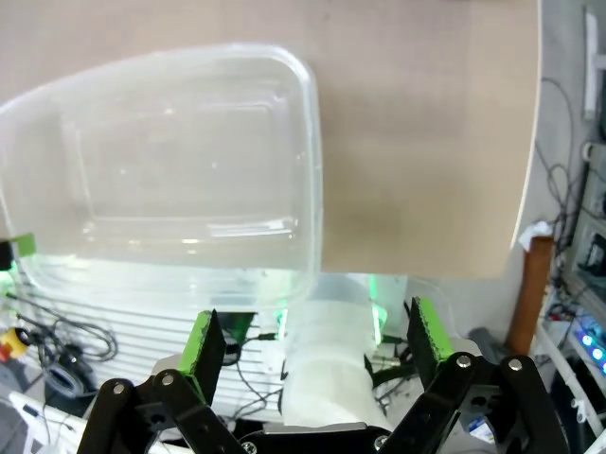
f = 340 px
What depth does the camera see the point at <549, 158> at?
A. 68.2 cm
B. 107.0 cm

B.

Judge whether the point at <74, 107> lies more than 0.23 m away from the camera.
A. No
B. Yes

B.

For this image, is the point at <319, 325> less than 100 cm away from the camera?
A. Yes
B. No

A.

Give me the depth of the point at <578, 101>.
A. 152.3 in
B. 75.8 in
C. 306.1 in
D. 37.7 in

D.

